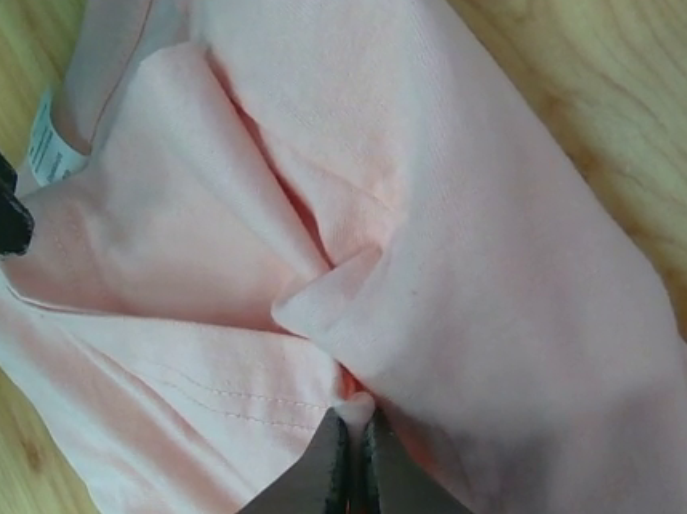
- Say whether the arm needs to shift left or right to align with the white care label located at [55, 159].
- Left
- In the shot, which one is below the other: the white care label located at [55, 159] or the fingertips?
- The fingertips
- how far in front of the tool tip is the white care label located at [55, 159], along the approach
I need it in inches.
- ~4.2 inches
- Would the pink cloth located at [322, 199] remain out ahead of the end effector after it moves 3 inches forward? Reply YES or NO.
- NO
